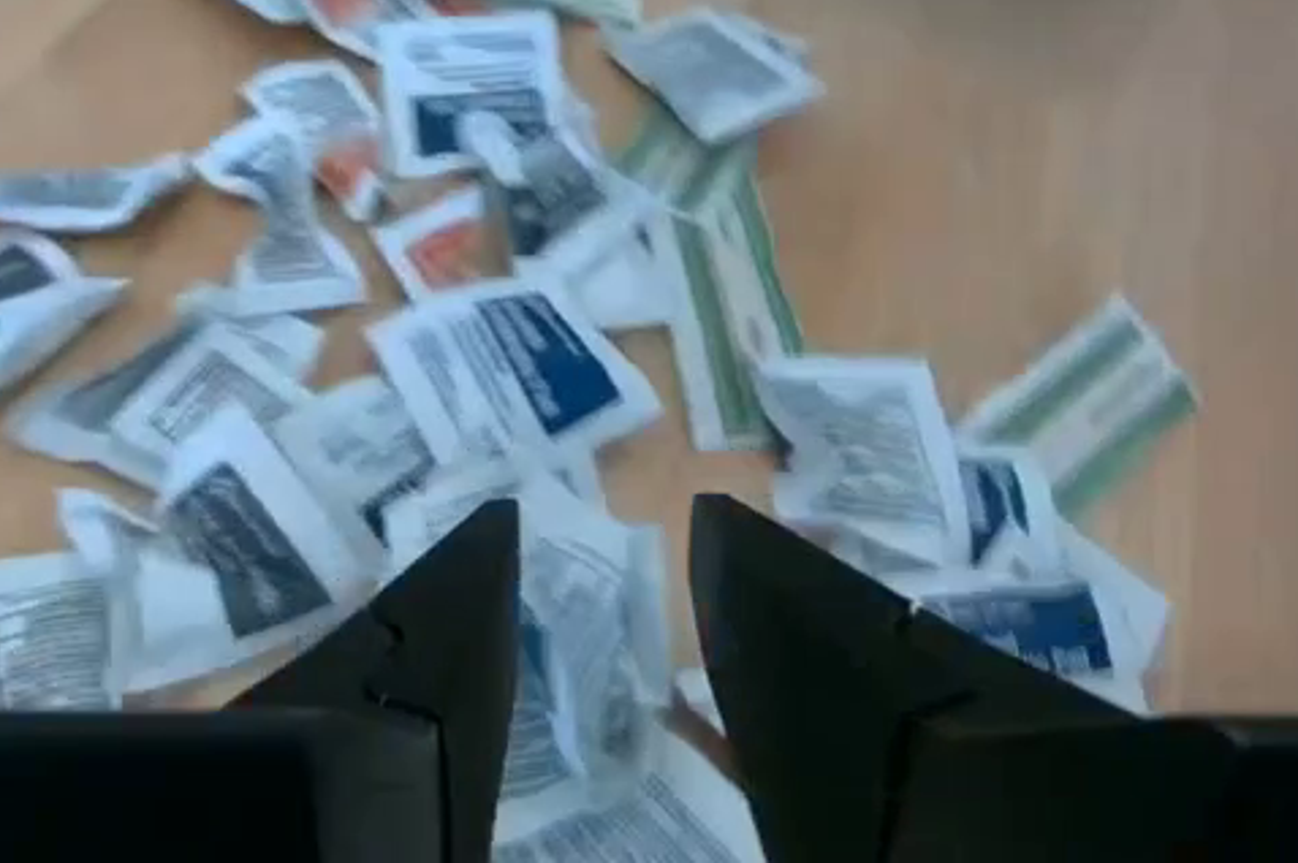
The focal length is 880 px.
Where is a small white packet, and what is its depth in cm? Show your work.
Pixel: (462, 63)
Edges: (383, 103), (563, 80)
Span in the image = √((563 - 383)² + (103 - 80)²) = 181 px
Actual span ≈ 5.2 cm
Depth = focal length · actual span / span in the image = 880 · 5.2 / 181 = 25.3 cm
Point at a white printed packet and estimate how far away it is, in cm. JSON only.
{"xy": [39, 199], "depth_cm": 21.9}
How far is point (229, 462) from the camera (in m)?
0.18
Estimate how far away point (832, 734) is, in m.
0.07
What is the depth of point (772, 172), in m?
0.25
